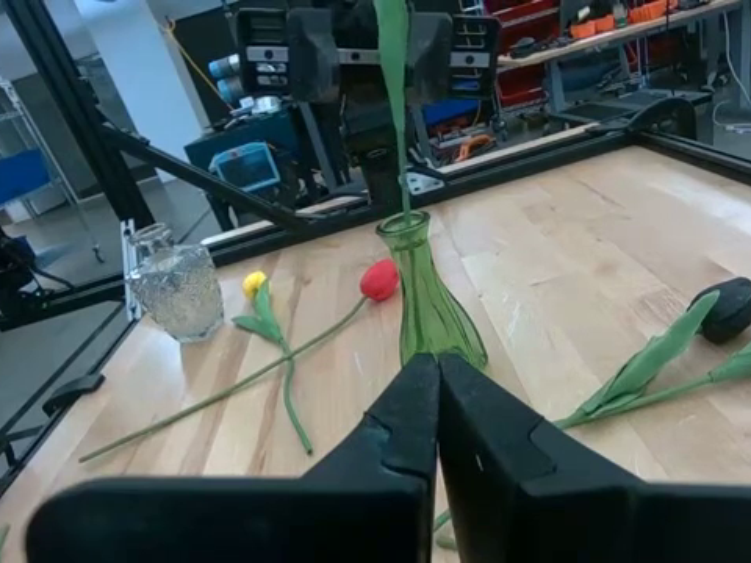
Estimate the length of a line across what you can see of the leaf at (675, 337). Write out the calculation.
Real size: about 9.7 cm
Edge pixels: (604, 406), (719, 297)
Size in the image = sqrt((719 - 604)^2 + (406 - 297)^2) = 158 px
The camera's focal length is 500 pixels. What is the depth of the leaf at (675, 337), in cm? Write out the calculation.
Distance from the camera = focal length * real size / size in the image = 500 * 9.7 / 158 = 30.7 cm
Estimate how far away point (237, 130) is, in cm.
252.6
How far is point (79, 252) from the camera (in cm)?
422.6
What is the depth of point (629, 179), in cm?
61.1
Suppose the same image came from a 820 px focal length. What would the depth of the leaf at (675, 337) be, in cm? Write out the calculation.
Distance from the camera = focal length * real size / size in the image = 820 * 9.7 / 158 = 50.3 cm
